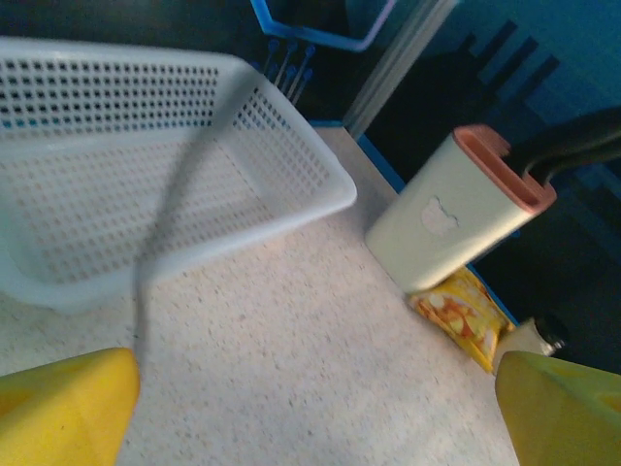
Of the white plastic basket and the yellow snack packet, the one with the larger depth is the yellow snack packet.
